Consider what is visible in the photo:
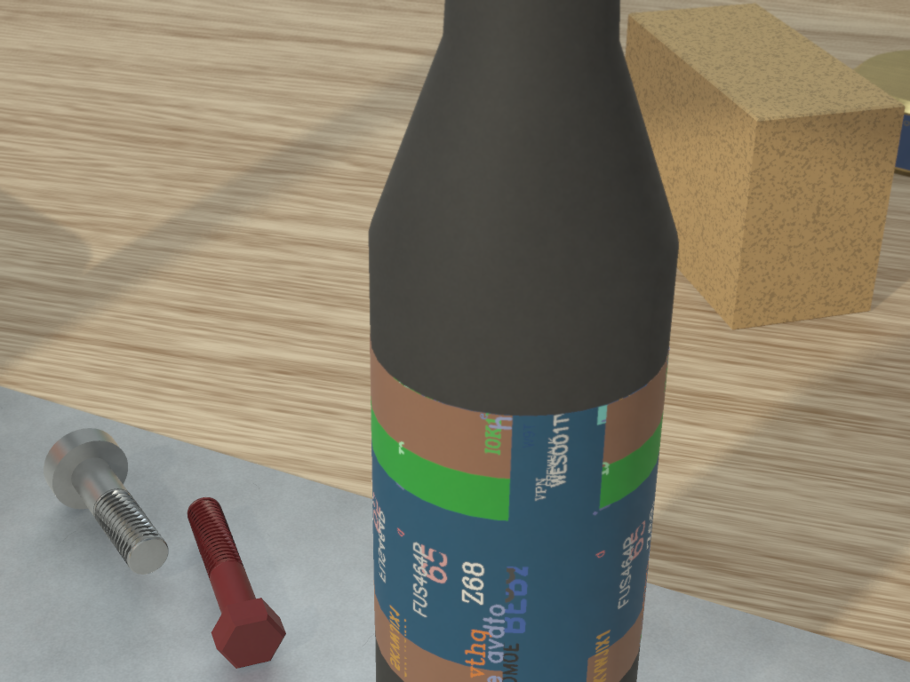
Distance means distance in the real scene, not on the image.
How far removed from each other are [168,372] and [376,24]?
0.384 m

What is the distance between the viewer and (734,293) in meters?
0.554

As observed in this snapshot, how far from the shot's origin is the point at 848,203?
1.795 feet

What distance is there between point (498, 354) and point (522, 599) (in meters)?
0.057

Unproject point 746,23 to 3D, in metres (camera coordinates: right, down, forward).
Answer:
(0.117, -0.127, 0.607)

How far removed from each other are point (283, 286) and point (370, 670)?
229 mm

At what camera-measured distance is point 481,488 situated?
11.42 inches

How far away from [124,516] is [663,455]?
175mm

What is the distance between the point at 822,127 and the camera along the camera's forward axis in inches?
20.79

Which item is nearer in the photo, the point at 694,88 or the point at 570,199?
the point at 570,199

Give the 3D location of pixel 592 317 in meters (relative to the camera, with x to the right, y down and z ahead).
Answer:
(0.025, -0.004, 0.273)

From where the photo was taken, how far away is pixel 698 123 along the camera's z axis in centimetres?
56.5

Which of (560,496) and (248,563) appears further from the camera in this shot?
(248,563)

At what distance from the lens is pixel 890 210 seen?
2.147 ft

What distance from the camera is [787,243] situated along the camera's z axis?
548mm

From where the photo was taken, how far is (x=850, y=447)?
496 millimetres
